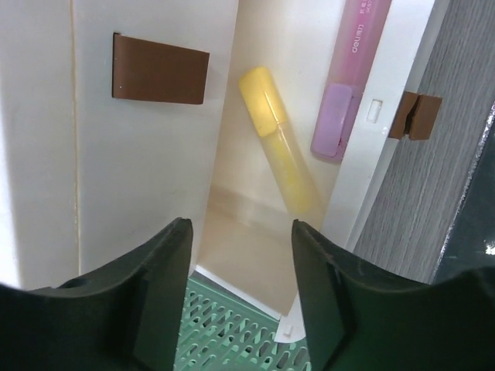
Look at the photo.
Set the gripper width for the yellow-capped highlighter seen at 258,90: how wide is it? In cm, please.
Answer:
Best guess: 2.2 centimetres.
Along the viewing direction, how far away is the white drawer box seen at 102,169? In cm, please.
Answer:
Approximately 10.8 centimetres.
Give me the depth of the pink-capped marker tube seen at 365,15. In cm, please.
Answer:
Its depth is about 15.8 centimetres.
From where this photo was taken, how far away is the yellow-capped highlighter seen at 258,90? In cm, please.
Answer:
Somewhere near 19.9 centimetres.
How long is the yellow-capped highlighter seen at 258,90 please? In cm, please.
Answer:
Looks like 10.8 centimetres.
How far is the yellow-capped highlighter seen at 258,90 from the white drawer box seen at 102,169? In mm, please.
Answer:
123 millimetres
